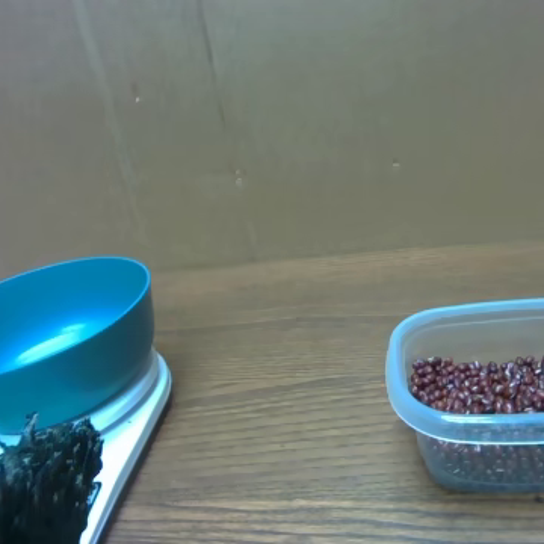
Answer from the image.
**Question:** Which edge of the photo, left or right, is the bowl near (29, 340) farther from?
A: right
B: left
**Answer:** A

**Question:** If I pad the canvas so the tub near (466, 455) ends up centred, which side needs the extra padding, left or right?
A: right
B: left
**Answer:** A

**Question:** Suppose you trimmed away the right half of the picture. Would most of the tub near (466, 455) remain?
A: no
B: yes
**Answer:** A

